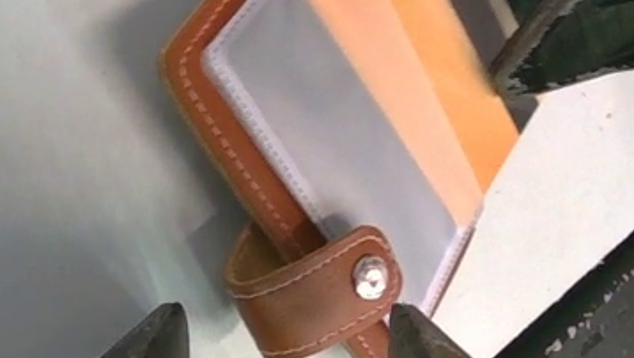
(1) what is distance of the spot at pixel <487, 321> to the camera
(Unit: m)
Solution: The spot at pixel <487, 321> sits about 0.25 m away.
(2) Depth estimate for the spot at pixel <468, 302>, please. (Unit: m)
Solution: I'd say 0.24 m.
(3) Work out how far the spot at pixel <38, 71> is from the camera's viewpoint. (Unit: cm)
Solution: That's 13 cm.
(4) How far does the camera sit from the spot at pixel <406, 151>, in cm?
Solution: Close to 19 cm.
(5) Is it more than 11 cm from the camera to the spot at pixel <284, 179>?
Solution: yep
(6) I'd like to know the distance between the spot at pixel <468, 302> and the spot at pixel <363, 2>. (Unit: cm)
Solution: I'd say 11 cm.
